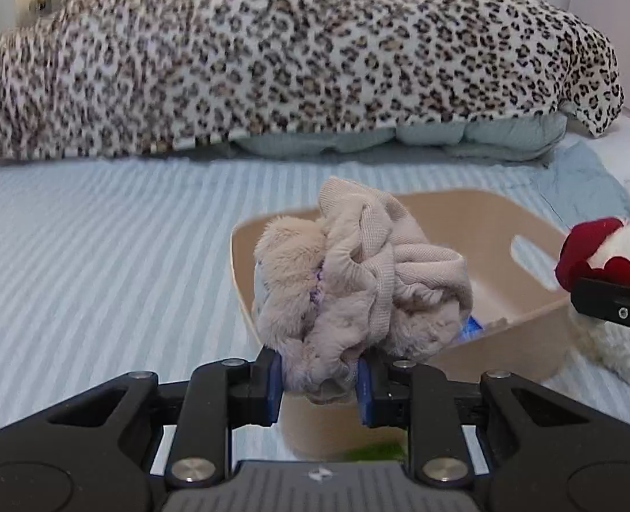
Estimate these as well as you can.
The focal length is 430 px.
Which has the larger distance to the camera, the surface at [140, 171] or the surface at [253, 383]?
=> The surface at [140, 171]
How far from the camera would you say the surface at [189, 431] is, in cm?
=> Roughly 7cm
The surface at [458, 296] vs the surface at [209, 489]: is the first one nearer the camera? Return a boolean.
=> False
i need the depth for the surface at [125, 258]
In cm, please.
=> Roughly 50cm
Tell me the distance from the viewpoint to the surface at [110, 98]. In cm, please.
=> Roughly 68cm
